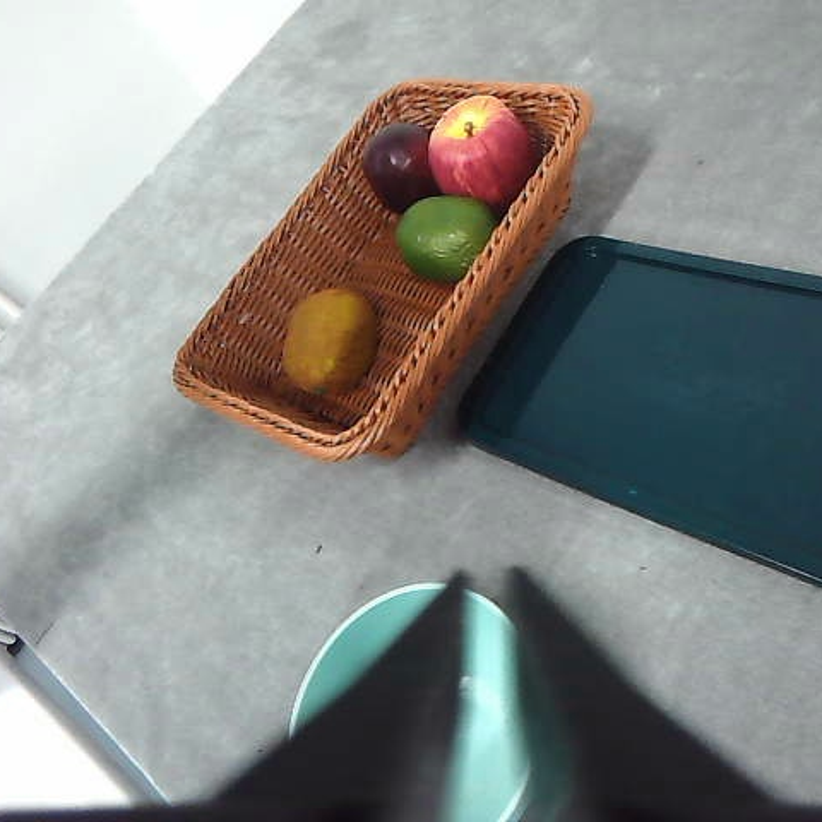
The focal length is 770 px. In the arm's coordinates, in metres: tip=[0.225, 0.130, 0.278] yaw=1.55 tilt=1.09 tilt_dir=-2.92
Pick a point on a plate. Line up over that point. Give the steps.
Plate: pixel (747, 413)
Spot straight below the gripper: below the image
Offset right in the image ≈ 0.041 m
Offset up in the image ≈ 0.192 m
Image right, in the arm's axes = (cos(yaw), sin(yaw)) = (cos(1.55), sin(1.55)) = (0.021, 1.000)
Image up, in the arm's axes = (-sin(yaw), cos(yaw)) = (-1.000, 0.021)
Move = offset right * image right + offset up * image up = 0.041 * (0.021, 1.000) + 0.192 * (-1.000, 0.021) = (-0.191, 0.045) m
Goal = tip + move = (0.225, 0.130) + (-0.191, 0.045) = (0.034, 0.175) m
Length of the move = sqrt((-0.191)^2 + 0.045^2) = 0.196 m
Lined up before the move (within 0.02 m)? 0.196 >= 0.02, so no
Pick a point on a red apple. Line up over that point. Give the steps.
Red apple: pixel (482, 149)
Spot straight below the gripper: below the image
Offset right in the image ≈ -0.072 m
Offset up in the image ≈ 0.374 m
Image right, in the arm's axes = (cos(yaw), sin(yaw)) = (cos(1.55), sin(1.55)) = (0.021, 1.000)
Image up, in the arm's axes = (-sin(yaw), cos(yaw)) = (-1.000, 0.021)
Move = offset right * image right + offset up * image up = -0.072 * (0.021, 1.000) + 0.374 * (-1.000, 0.021) = (-0.376, -0.064) m
Goal = tip + move = (0.225, 0.130) + (-0.376, -0.064) = (-0.151, 0.066) m
Length of the move = sqrt((-0.376)^2 + (-0.064)^2) = 0.381 m
Lined up before the move (within 0.02 m)? 0.381 >= 0.02, so no
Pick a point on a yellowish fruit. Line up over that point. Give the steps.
Yellowish fruit: pixel (331, 339)
Spot straight below the gripper: below the image
Offset right in the image ≈ -0.185 m
Offset up in the image ≈ 0.276 m
Image right, in the arm's axes = (cos(yaw), sin(yaw)) = (cos(1.55), sin(1.55)) = (0.021, 1.000)
Image up, in the arm's axes = (-sin(yaw), cos(yaw)) = (-1.000, 0.021)
Move = offset right * image right + offset up * image up = -0.185 * (0.021, 1.000) + 0.276 * (-1.000, 0.021) = (-0.280, -0.179) m
Goal = tip + move = (0.225, 0.130) + (-0.280, -0.179) = (-0.055, -0.049) m
Length of the move = sqrt((-0.280)^2 + (-0.179)^2) = 0.332 m
Lined up before the move (within 0.02 m)? 0.332 >= 0.02, so no
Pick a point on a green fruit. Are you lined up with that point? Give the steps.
Green fruit: pixel (447, 233)
Spot straight below the gripper: below the image
Offset right in the image ≈ -0.103 m
Offset up in the image ≈ 0.329 m
Image right, in the arm's axes = (cos(yaw), sin(yaw)) = (cos(1.55), sin(1.55)) = (0.021, 1.000)
Image up, in the arm's axes = (-sin(yaw), cos(yaw)) = (-1.000, 0.021)
Move = offset right * image right + offset up * image up = -0.103 * (0.021, 1.000) + 0.329 * (-1.000, 0.021) = (-0.331, -0.096) m
Goal = tip + move = (0.225, 0.130) + (-0.331, -0.096) = (-0.106, 0.034) m
Length of the move = sqrt((-0.331)^2 + (-0.096)^2) = 0.345 m
Lined up (within 0.02 m)? 0.345 >= 0.02, so no
